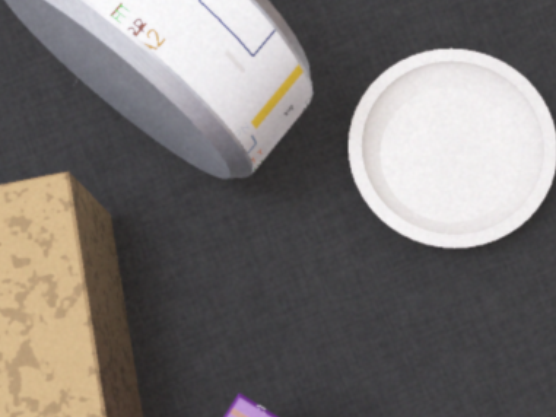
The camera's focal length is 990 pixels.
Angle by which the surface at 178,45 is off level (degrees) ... 29
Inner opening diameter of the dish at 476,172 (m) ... 0.055
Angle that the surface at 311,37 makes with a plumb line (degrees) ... 90
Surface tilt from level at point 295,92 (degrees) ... 81
